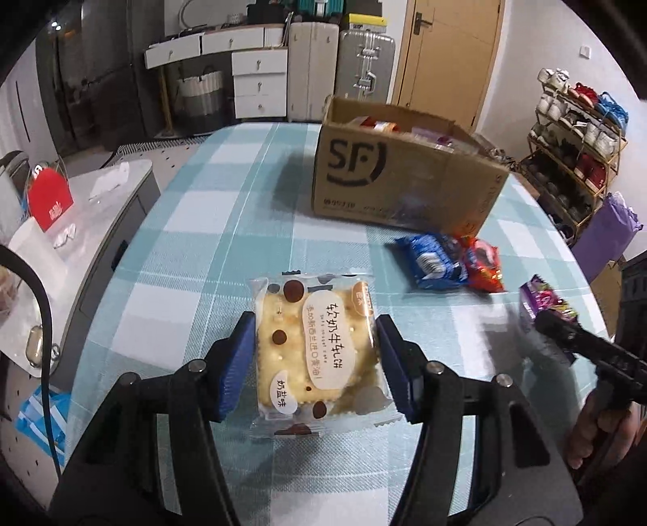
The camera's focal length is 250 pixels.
At which pixel can you see a blue cookie packet, and how far away, in centimeters? -> (430,263), 20.7 cm
Give a pixel on an open brown SF cardboard box, and its distance along the optical axis in centimeters. -> (400,178), 22.2 cm
Is the surface at (431,85) or the surface at (242,349) the nearer one? Answer in a sentence. -> Between the surface at (431,85) and the surface at (242,349), the one that comes first in depth is the surface at (242,349).
How much is the distance from the surface at (401,346) to the surface at (236,426)? Answer in a sentence. -> In the real scene, the surface at (401,346) and the surface at (236,426) are separated by 12.8 cm, point to point.
how far away is the checked tablecloth @ (210,226) from the camera in this shot
Answer in a sentence. -> The checked tablecloth @ (210,226) is at a depth of 25.8 cm.
Find a red cookie packet. Give the pixel, then the depth in centimeters. -> (483,265), 20.8 cm
